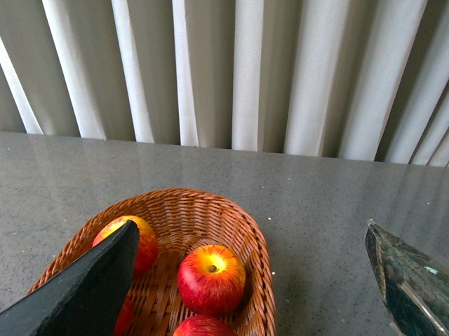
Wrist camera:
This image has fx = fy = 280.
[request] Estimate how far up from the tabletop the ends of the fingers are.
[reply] 24.6 cm
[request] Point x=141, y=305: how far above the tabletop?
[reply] 1.8 cm
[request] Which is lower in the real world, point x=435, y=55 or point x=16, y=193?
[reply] point x=16, y=193
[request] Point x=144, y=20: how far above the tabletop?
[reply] 28.5 cm
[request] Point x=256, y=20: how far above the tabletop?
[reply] 28.9 cm
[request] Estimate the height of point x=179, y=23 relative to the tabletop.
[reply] 28.2 cm
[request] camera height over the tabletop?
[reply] 31.7 cm
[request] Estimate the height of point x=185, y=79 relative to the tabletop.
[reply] 17.5 cm
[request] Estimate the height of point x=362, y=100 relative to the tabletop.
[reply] 13.6 cm
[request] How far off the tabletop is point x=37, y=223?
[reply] 0.0 cm
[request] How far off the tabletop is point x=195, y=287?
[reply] 8.0 cm
